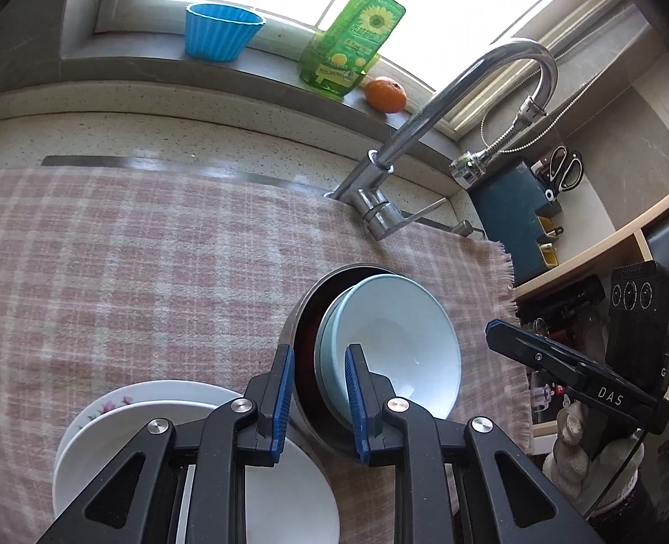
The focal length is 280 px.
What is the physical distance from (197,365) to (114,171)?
208 mm

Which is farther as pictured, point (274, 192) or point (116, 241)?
point (274, 192)

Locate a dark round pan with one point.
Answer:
(311, 314)

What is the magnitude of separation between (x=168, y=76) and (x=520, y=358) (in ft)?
1.544

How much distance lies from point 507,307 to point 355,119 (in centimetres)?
42.8

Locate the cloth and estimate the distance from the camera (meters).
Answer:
(121, 273), 0.171 meters

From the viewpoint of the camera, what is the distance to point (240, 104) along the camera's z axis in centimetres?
31.6

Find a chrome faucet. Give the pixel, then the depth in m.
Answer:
(407, 136), 0.257 m

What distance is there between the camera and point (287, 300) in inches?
9.55

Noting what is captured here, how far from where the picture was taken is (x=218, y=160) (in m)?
0.310

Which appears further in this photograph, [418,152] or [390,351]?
[418,152]

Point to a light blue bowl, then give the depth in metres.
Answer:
[392, 336], 0.179 metres

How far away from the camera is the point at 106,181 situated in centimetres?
19.0

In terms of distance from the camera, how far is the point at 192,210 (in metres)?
0.230

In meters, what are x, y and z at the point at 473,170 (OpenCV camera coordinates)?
(0.216, -0.156, 0.371)

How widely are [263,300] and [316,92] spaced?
0.311 metres

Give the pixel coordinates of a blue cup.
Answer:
(220, 31)

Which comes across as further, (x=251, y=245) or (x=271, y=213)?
(x=271, y=213)

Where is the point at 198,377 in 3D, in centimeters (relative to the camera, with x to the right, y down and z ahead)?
(-9.8, 7.6, 17.4)

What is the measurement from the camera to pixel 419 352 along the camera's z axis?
0.178 metres

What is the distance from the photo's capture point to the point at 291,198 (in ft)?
0.984

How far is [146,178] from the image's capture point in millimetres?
216
